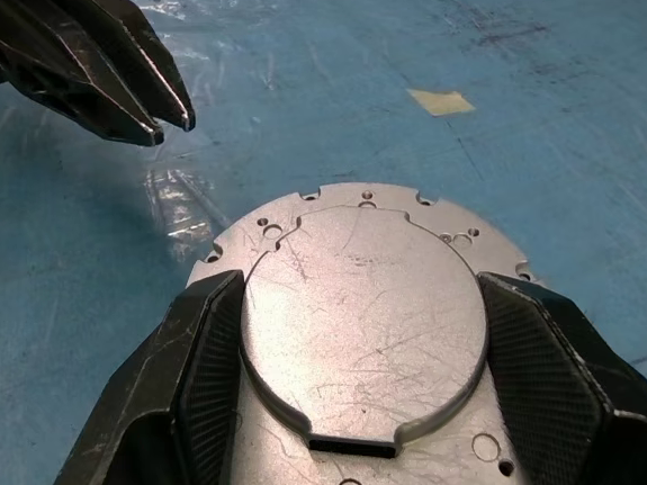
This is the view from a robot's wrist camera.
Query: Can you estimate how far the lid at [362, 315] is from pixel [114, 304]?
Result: 10.0 cm
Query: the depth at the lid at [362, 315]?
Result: 9.4 cm
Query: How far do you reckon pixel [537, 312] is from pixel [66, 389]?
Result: 13.3 cm
